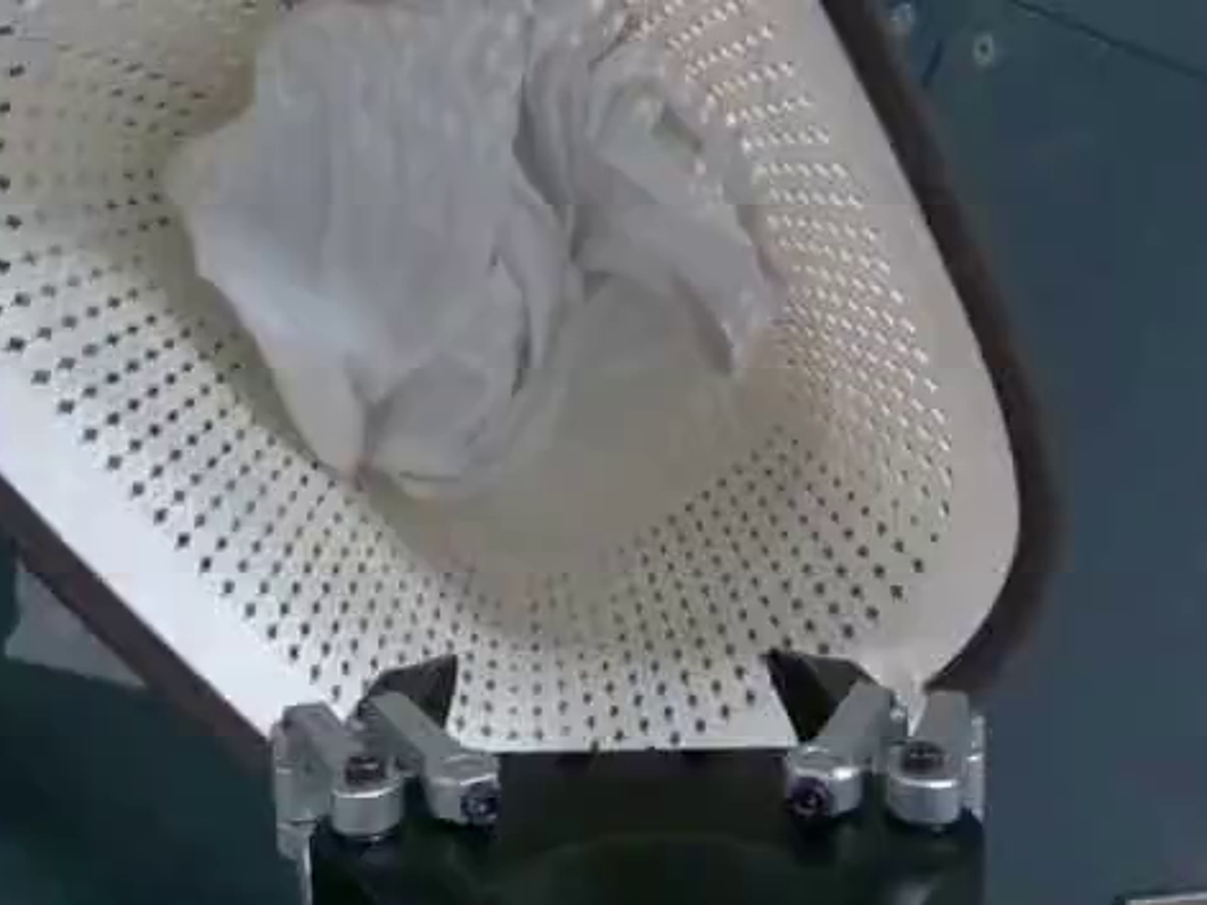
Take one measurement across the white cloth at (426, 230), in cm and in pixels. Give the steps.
Actual size: about 18.6 cm
Endpoints: (245, 319), (685, 103)
Size in pixels = sqrt((685 - 245)^2 + (319 - 103)^2) = 490 px
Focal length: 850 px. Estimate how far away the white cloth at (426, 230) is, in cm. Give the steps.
Distance = focal length * actual size / size in pixels = 850 * 18.6 / 490 = 32.3 cm
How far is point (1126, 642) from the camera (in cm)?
56.5
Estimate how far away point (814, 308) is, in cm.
34.0
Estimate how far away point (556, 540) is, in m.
0.421
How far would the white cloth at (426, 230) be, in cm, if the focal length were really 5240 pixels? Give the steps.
Distance = focal length * actual size / size in pixels = 5240 * 18.6 / 490 = 198.9 cm
